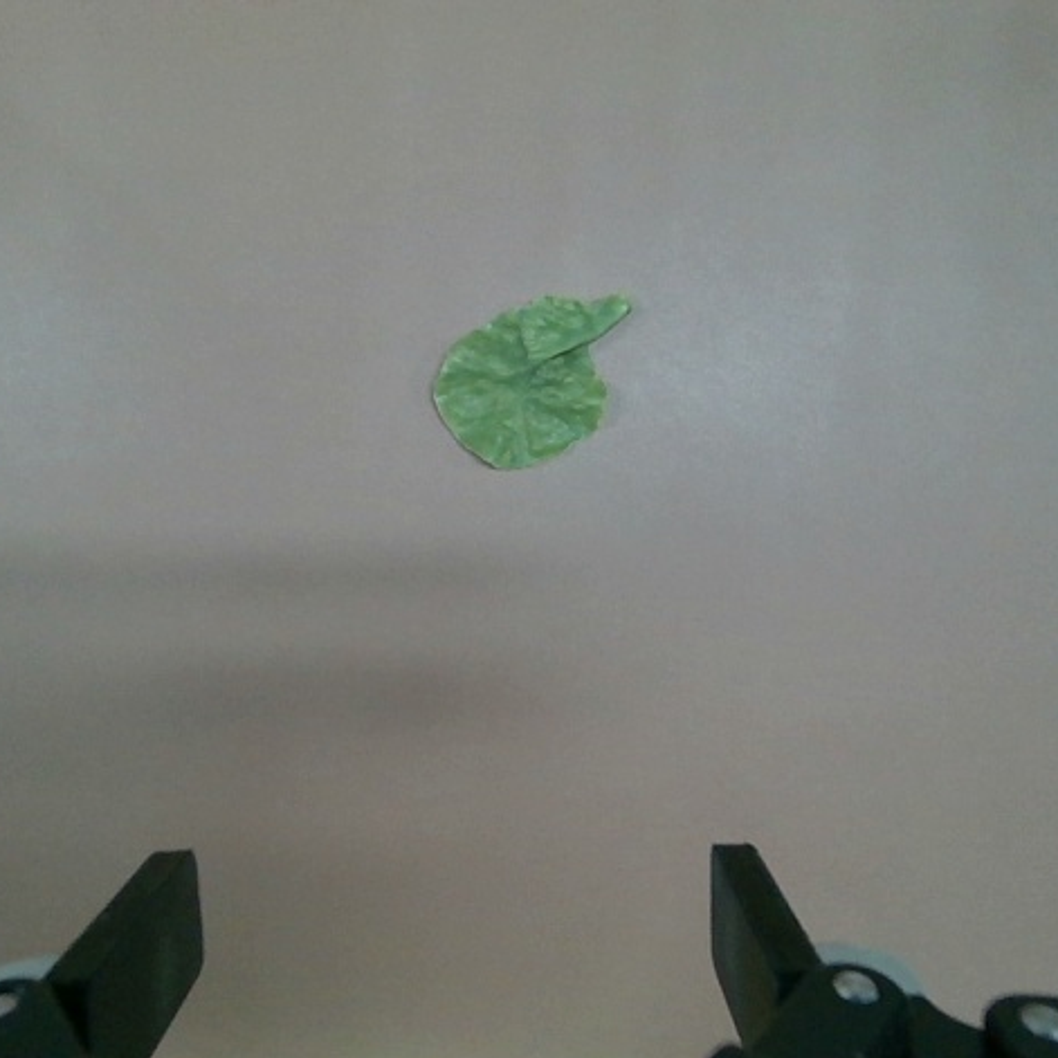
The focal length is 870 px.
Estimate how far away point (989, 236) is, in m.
0.579
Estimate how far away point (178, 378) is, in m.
0.609
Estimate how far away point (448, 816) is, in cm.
64.2
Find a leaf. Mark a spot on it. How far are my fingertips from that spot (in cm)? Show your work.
Where the fingertips would meet: at (458, 859), depth ≈ 16.4 cm
Leaf: at (522, 391), depth ≈ 60.4 cm
Forward = object depth − fingertip depth = 60.4 − 16.4 = 44.0 cm
Right of the fingertips ≈ 1.5 cm
Down from the fingertips ≈ -16.4 cm
Total distance = √(forward² + right² + down²) = √(44.0² + 1.5² + (-16.4)²) = 47.0 cm
